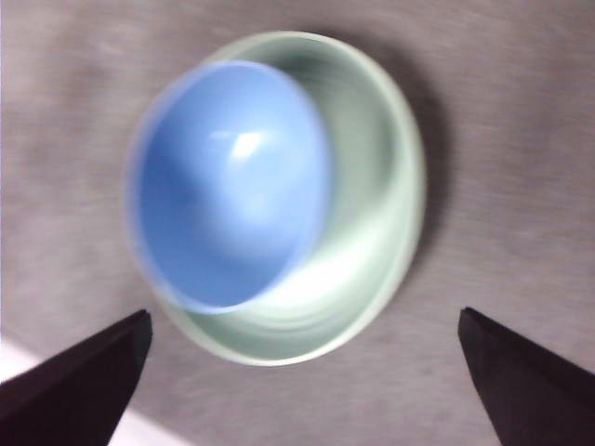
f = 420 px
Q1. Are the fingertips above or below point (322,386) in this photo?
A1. Above

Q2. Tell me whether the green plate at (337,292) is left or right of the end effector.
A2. Right

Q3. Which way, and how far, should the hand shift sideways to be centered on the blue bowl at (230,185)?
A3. Left 53 mm

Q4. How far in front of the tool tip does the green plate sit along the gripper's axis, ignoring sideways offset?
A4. 119 mm

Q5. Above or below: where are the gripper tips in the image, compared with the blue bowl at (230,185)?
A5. Below

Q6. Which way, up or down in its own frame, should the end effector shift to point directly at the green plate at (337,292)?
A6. Down

